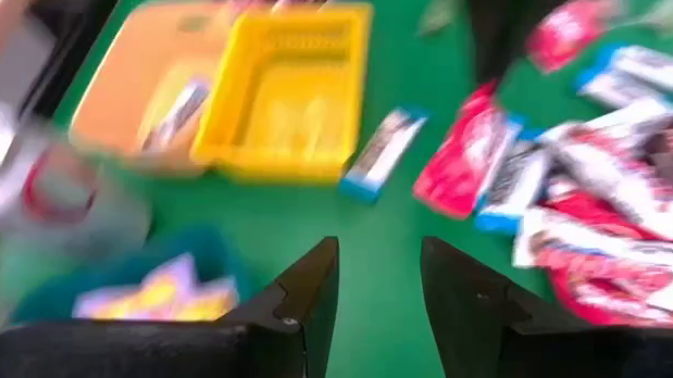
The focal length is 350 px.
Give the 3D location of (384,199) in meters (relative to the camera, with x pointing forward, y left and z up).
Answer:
(0.278, -0.038, -0.008)

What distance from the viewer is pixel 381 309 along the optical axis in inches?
9.51

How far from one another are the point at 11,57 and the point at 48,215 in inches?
13.65

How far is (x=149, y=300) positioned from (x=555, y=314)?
0.230 metres

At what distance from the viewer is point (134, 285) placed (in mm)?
228

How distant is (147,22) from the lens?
1.075ft

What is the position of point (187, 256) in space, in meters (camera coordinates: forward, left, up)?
(0.232, 0.099, -0.045)

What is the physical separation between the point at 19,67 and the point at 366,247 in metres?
0.442

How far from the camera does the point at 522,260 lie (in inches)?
9.51

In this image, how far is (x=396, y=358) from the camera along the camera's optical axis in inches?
8.92

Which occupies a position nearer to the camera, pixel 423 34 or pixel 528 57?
pixel 528 57

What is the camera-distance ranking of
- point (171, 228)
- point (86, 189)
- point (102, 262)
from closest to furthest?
1. point (86, 189)
2. point (102, 262)
3. point (171, 228)

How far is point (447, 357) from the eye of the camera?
3.29 inches

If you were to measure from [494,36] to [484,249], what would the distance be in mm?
142

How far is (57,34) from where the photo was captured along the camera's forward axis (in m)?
0.413

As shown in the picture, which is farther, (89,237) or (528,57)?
(528,57)

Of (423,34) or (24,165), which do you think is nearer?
(24,165)

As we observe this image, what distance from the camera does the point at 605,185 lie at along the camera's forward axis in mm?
238

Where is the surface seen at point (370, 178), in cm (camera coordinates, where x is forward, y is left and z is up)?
(27.8, -2.6, 0.8)

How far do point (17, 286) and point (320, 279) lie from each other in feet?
1.058

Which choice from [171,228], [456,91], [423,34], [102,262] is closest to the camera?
[102,262]

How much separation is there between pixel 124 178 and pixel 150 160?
0.179ft

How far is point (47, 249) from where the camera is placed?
0.221m
